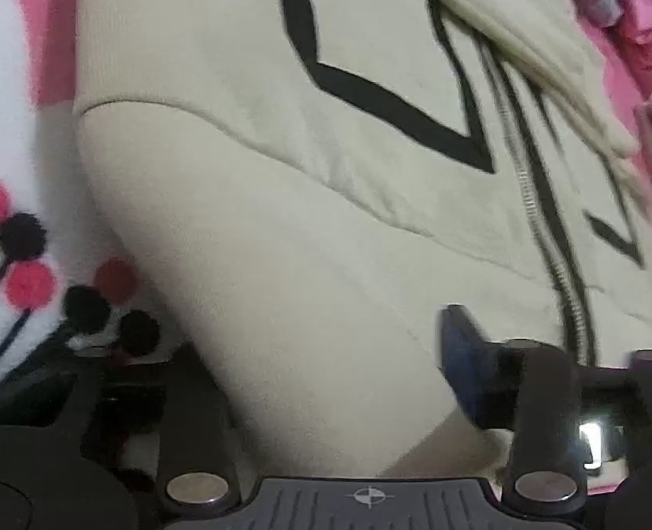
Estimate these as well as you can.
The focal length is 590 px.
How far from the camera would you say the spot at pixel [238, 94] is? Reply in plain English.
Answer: The spot at pixel [238, 94] sits about 5.3 inches away.
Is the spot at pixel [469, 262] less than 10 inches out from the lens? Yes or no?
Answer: yes
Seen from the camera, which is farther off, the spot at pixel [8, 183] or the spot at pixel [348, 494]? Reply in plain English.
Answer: Farther: the spot at pixel [8, 183]
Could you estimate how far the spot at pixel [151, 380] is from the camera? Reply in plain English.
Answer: It's 3.7 inches away.
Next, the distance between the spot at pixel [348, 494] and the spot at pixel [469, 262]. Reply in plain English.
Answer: Roughly 5.8 inches in a straight line.
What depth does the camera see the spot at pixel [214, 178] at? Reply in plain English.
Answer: I'd say 4.2 inches.
